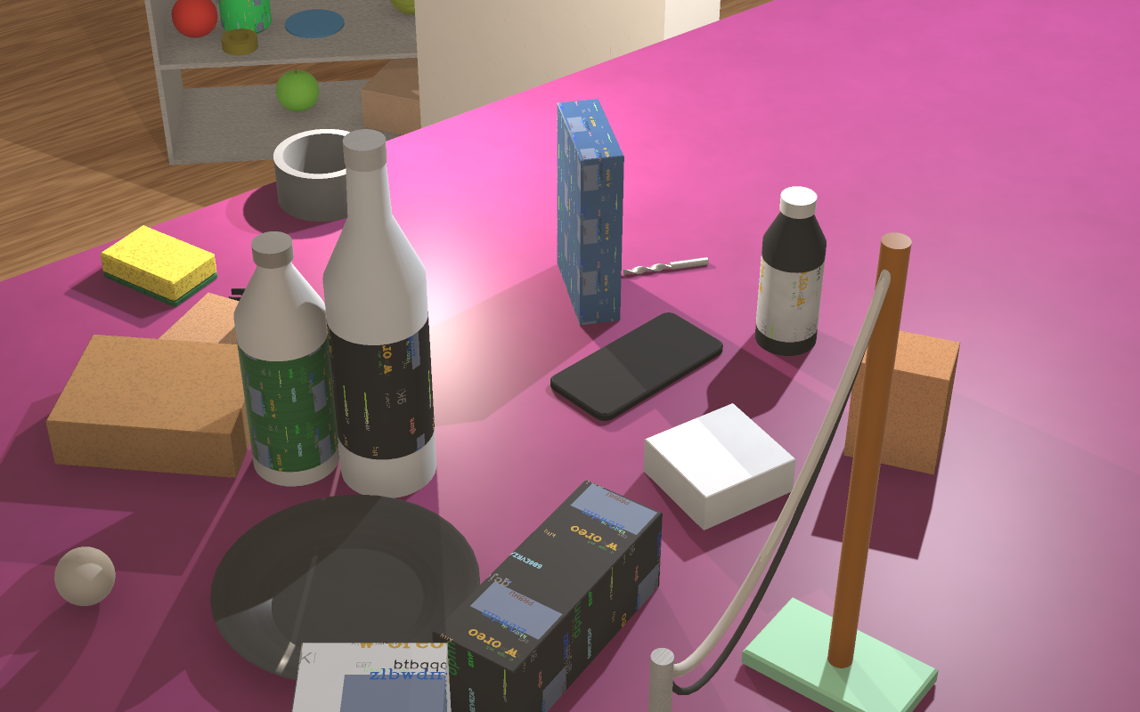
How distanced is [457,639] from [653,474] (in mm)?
289

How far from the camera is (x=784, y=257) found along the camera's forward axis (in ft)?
4.926

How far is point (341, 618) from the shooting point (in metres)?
1.301

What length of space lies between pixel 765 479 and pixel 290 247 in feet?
1.319

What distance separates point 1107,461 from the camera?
4.756 feet

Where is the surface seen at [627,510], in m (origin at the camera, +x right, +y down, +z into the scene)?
(0.041, 0.111, 1.291)

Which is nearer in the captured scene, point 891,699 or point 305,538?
point 891,699

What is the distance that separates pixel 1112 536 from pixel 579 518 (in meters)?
0.420

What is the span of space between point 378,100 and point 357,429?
1.763 meters

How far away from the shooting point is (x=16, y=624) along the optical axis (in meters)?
1.302

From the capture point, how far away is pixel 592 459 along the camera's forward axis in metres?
1.450

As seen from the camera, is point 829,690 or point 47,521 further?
point 47,521

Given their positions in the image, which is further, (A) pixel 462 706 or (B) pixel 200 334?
(B) pixel 200 334

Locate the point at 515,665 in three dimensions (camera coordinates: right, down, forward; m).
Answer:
(-0.036, 0.201, 1.172)

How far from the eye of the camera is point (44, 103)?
125.44 inches

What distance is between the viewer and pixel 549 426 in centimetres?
148.3

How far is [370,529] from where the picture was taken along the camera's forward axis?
4.487 feet
